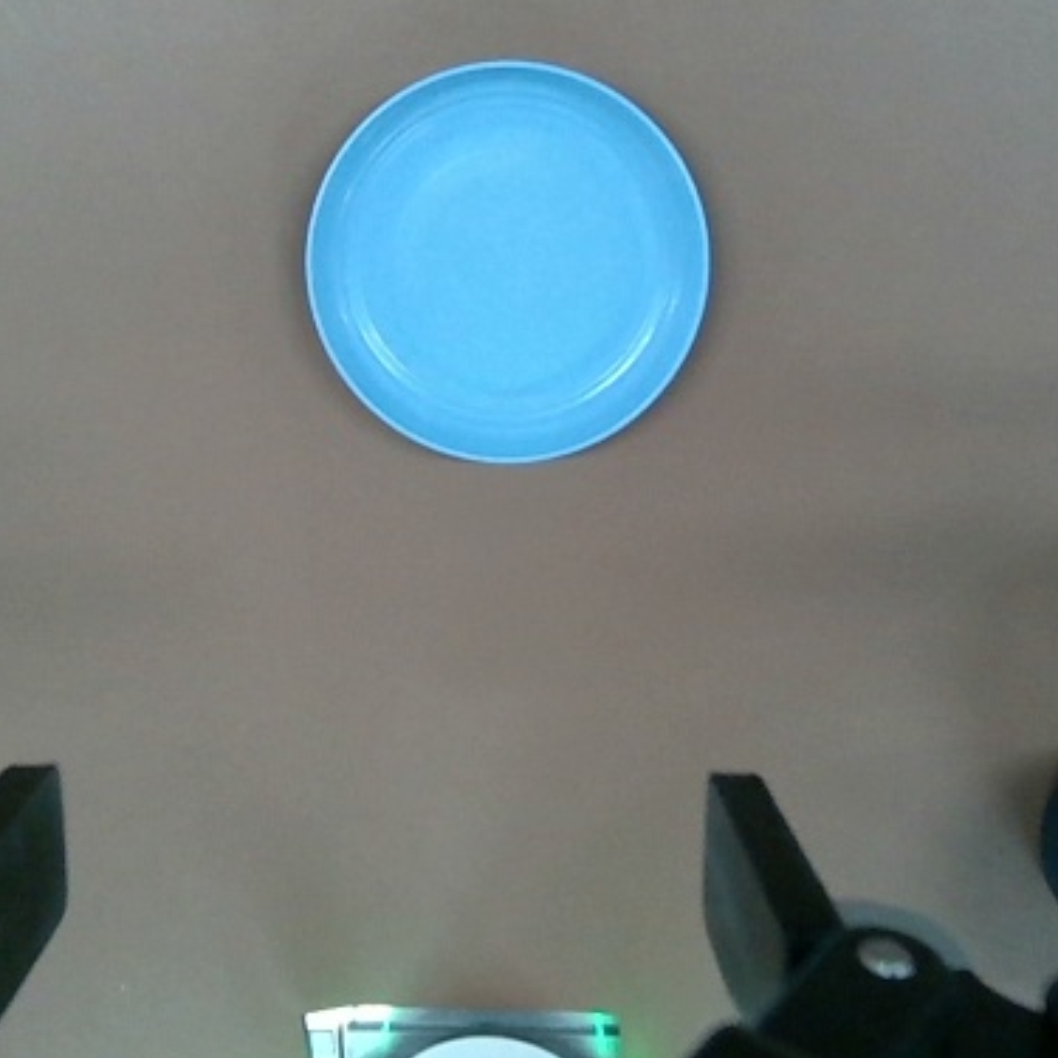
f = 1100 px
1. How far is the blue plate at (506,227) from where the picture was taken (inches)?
21.8 inches
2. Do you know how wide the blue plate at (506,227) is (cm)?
20.0 centimetres
